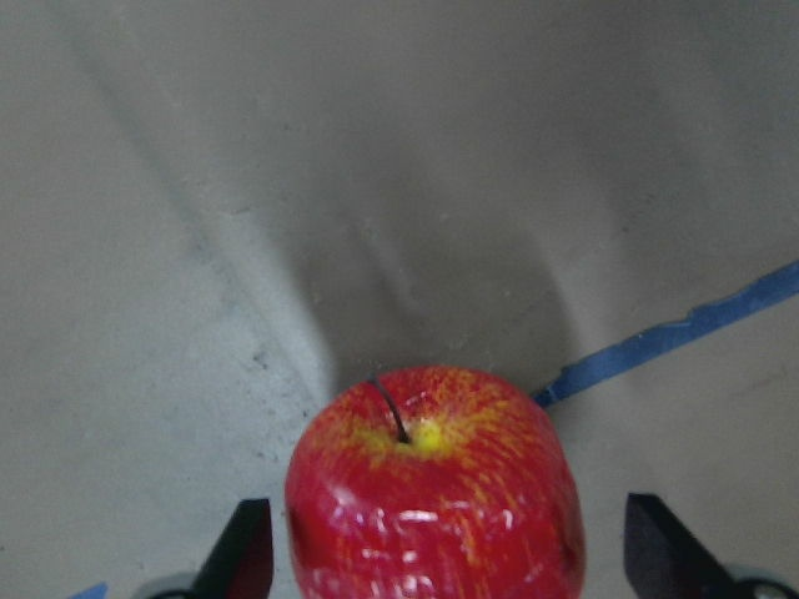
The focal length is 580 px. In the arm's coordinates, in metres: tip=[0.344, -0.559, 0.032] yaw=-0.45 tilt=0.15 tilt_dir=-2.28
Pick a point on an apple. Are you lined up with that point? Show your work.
Apple: at (431, 489)
Where the gripper would land: (442, 451)
Error right in the picture ≈ -0.005 m
Error up in the picture ≈ 0.023 m (measured in the arm's xy plane; from this camera angle, the point appears below the landing spot)
Picture right, in the arm's axes = (cos(yaw), sin(yaw)) = (cos(-0.45), sin(-0.45)) = (0.900, -0.435)
Picture up, in the arm's axes = (-sin(yaw), cos(yaw)) = (0.435, 0.900)
Move = error right · picture right + error up · picture up = -0.005 · (0.900, -0.435) + 0.023 · (0.435, 0.900) = (0.006, 0.023) m
Goal = tip + move = (0.344, -0.559) + (0.006, 0.023) = (0.350, -0.536) m
Length of the move = √(0.006² + 0.023²) = 0.024 m
Lined up (within 0.02 m)? 0.024 ≥ 0.02, so no
